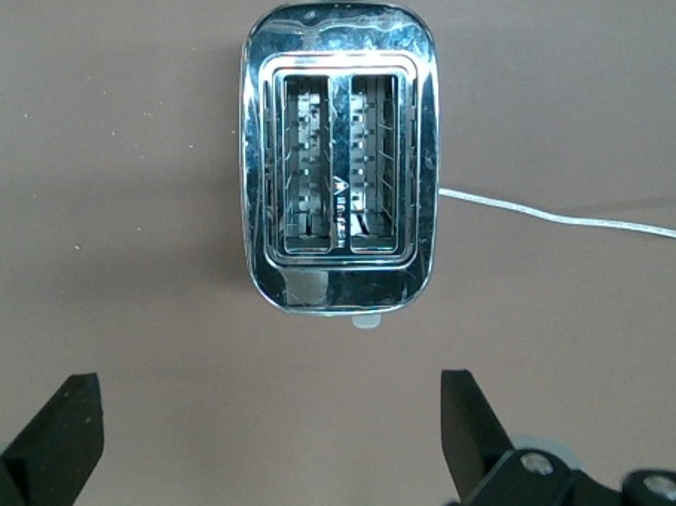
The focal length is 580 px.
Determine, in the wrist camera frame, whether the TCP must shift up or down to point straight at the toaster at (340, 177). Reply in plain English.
Up in the wrist-cam view.
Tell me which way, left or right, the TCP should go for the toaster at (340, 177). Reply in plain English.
Pretty sure it's right.
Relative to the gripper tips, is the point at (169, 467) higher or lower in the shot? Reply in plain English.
The point at (169, 467) is lower in the shot.
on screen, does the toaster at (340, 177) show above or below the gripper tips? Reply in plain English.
The toaster at (340, 177) appears above the gripper tips in the photo.
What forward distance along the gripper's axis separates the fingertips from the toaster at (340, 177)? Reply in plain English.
The toaster at (340, 177): 291 millimeters.
